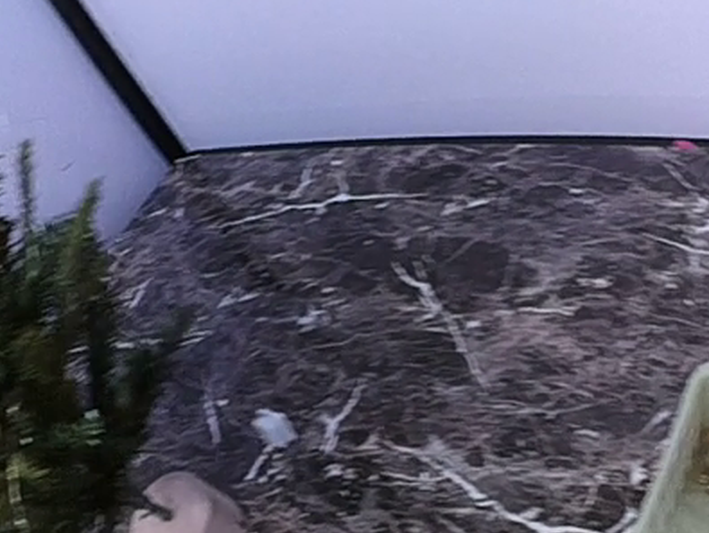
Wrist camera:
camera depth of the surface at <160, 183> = 88.3 cm
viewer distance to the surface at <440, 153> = 65.1 cm
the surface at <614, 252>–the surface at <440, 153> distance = 24.0 cm
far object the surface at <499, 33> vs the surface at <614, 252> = The surface at <499, 33>
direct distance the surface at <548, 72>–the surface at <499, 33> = 6.3 cm
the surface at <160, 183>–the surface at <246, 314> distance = 36.9 cm
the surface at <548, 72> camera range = 57.0 cm
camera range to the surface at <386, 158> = 68.5 cm
